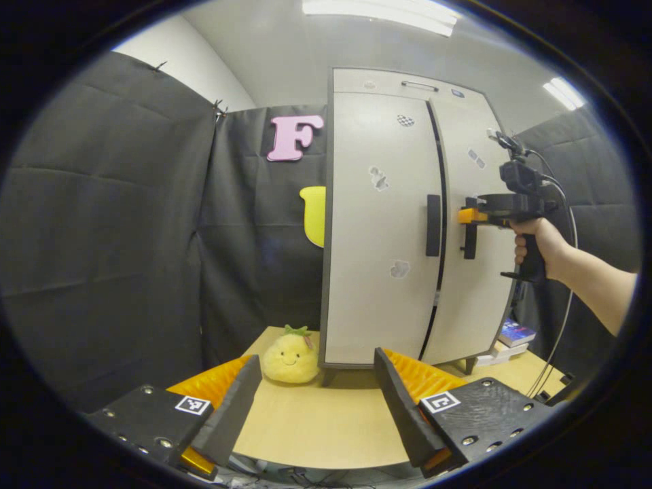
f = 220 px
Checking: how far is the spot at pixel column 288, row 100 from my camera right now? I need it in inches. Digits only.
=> 70.1
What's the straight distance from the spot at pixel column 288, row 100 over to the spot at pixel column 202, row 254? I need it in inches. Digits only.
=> 77.1
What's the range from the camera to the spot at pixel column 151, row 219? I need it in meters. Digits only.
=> 0.648
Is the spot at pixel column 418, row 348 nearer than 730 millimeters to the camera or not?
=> Yes.
